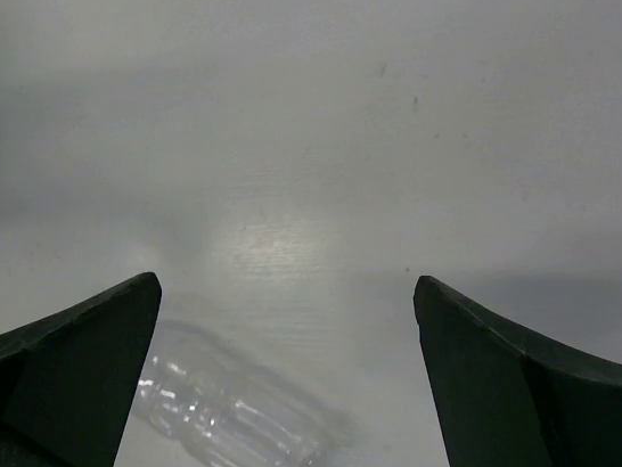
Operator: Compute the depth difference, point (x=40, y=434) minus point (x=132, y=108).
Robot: -11.3 inches.
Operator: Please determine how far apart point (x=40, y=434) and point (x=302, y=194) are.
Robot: 10.5 inches.
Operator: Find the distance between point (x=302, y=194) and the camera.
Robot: 13.3 inches.
